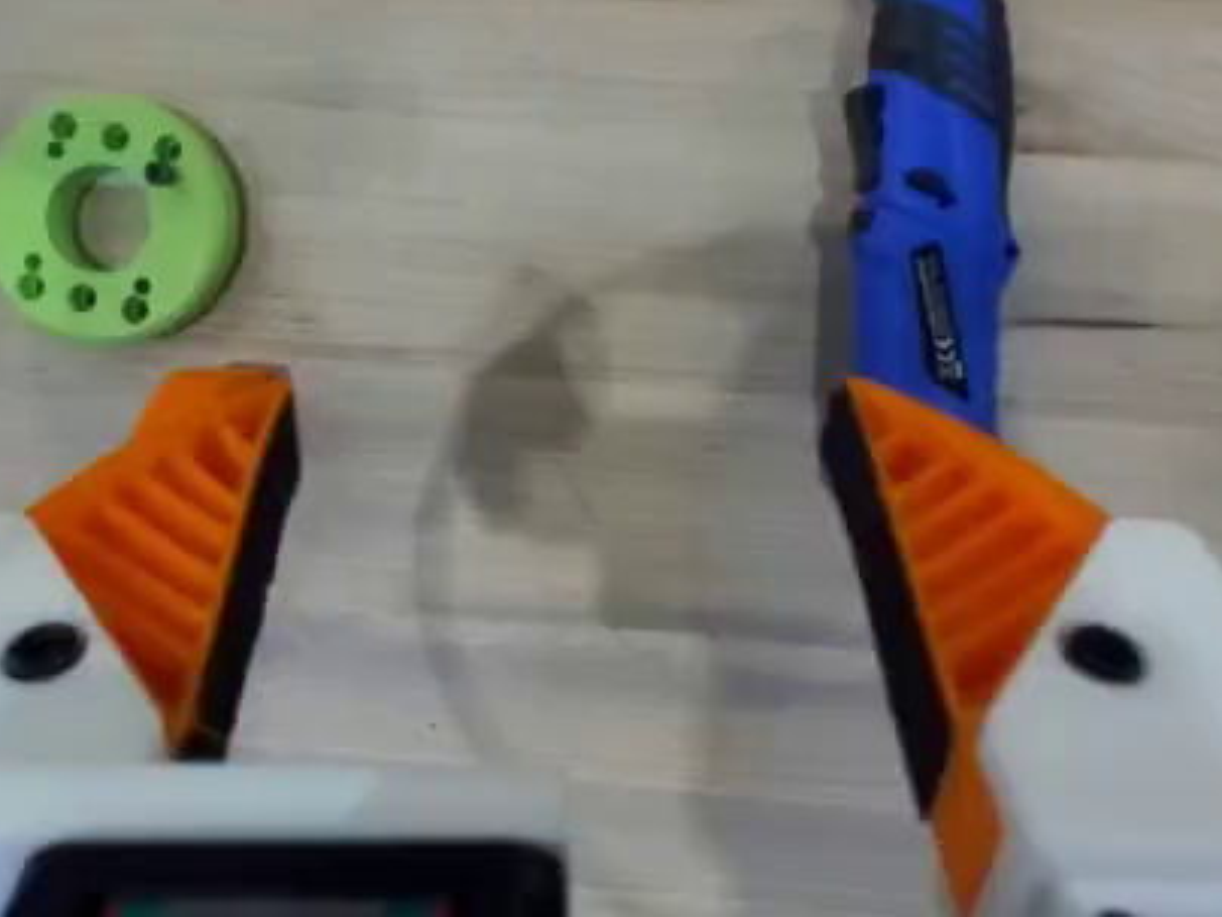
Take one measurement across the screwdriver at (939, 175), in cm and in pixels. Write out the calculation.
Real size ≈ 4.8 cm
Opposite edges: (853, 177), (1007, 174)
Size in pixels = sqrt((1007 - 853)^2 + (177 - 174)^2) = 154 px
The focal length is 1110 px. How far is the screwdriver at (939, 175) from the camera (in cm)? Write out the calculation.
Depth = focal length * real size / size in pixels = 1110 * 4.8 / 154 = 34.6 cm
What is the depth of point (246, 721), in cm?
40.9
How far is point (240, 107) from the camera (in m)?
0.405
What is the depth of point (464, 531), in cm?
40.3
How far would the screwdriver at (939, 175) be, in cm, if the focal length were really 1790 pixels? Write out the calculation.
Depth = focal length * real size / size in pixels = 1790 * 4.8 / 154 = 55.8 cm
